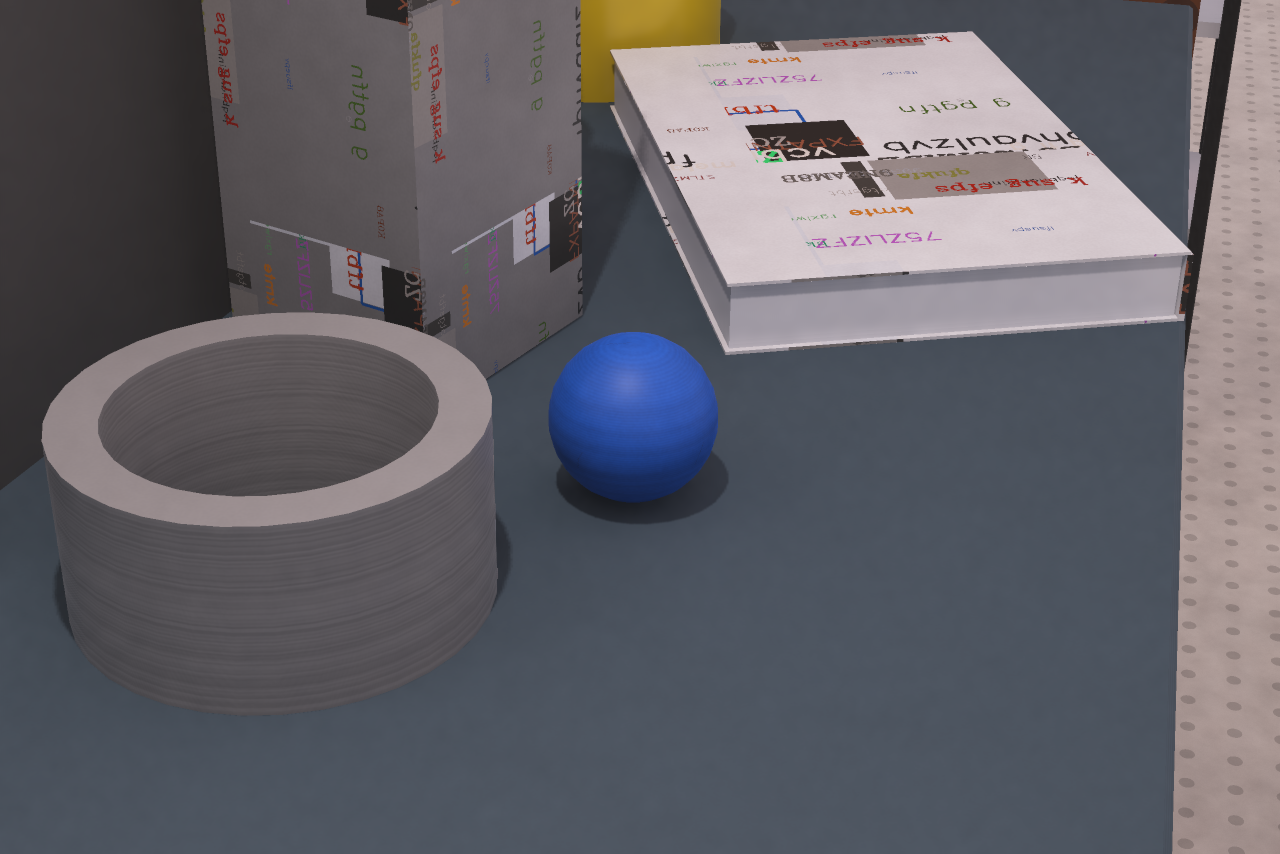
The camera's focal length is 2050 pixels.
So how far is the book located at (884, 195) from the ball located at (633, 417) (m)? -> 0.179
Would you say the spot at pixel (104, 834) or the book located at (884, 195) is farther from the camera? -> book located at (884, 195)
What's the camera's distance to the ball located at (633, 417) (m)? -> 0.496
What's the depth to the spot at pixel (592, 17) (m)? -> 0.760
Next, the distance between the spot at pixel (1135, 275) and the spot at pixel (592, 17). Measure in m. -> 0.248
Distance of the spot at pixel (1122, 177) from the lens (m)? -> 0.715
